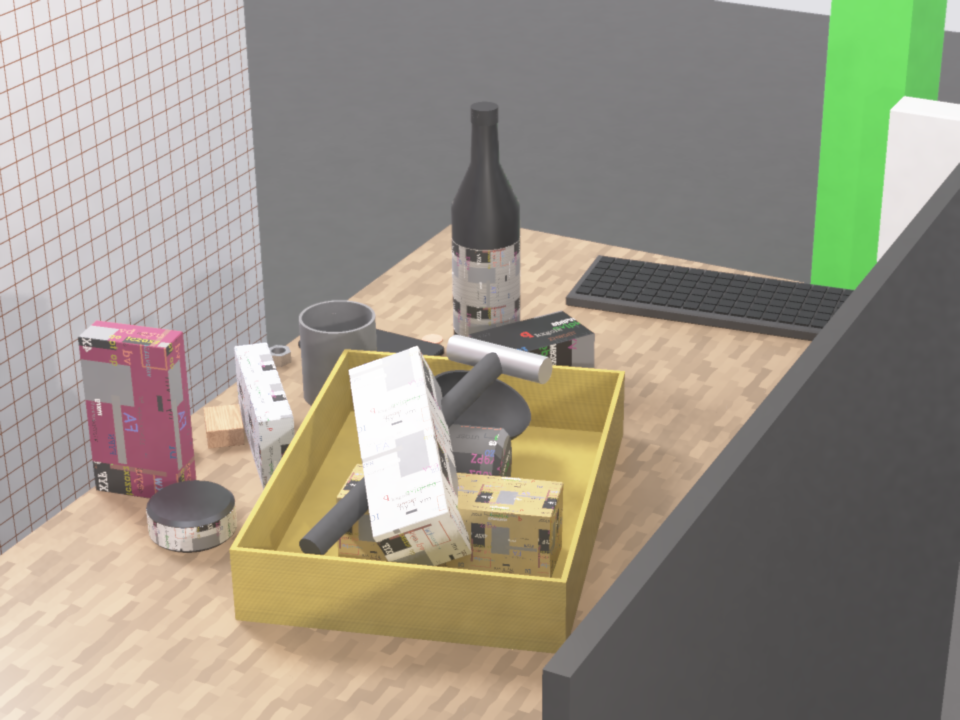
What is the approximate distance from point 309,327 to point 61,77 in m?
0.475

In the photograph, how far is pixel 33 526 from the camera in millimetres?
2413

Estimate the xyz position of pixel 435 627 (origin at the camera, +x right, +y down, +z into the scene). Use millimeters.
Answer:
(-39, 235, 1684)

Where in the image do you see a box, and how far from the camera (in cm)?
(137, 407), 186.7 cm

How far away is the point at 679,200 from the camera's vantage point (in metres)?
4.905

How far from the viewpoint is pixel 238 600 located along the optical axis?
1.713m

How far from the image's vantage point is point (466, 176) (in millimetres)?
2075

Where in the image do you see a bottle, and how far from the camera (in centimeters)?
(485, 235), 207.4 centimeters

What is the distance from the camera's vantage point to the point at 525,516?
173.1 cm

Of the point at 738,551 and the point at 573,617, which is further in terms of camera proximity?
the point at 573,617

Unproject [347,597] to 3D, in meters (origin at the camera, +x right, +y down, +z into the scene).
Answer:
(-0.117, 0.209, 1.688)

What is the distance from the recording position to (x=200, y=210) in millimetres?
2602

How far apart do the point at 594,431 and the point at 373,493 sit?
366mm

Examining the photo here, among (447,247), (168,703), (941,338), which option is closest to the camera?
(168,703)

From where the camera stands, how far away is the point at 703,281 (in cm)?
232.1

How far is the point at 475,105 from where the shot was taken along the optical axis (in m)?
2.050

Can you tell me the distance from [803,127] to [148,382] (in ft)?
12.444

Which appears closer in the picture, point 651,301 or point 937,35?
point 651,301

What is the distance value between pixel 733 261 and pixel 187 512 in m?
2.901
